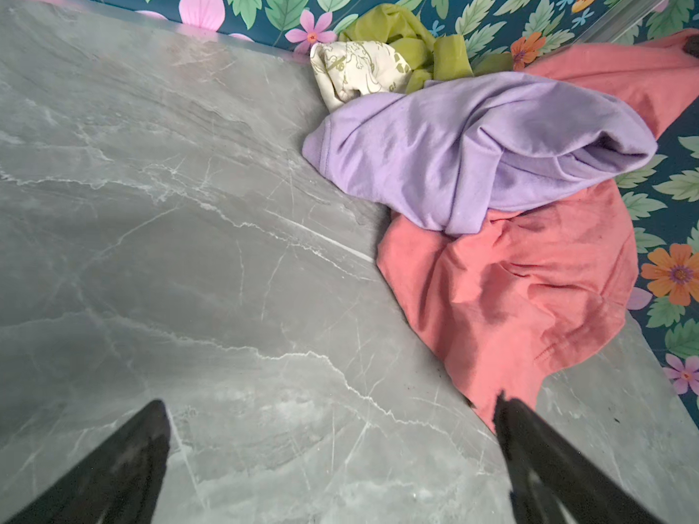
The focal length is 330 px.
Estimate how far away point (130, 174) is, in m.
0.225
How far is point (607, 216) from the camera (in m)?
0.355
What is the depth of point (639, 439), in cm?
38.0
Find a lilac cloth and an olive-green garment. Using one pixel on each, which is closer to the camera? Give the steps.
Lilac cloth: at (502, 140), depth ≈ 29.8 cm
Olive-green garment: at (389, 23), depth ≈ 39.1 cm
Comparison: 29.8 < 39.1
Closer: lilac cloth
